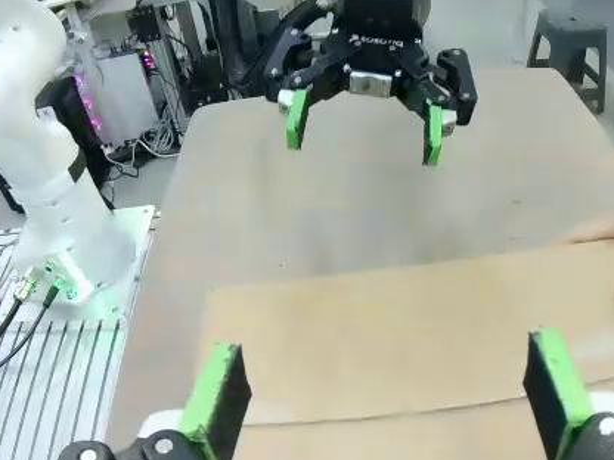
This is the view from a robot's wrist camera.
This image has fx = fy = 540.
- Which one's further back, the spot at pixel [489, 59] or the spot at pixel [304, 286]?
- the spot at pixel [489, 59]
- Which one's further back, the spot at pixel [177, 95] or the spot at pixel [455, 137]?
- the spot at pixel [177, 95]
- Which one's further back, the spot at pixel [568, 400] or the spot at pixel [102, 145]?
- the spot at pixel [102, 145]
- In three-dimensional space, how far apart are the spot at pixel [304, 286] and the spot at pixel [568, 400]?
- 0.30 m
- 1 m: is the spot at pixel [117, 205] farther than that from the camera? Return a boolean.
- true
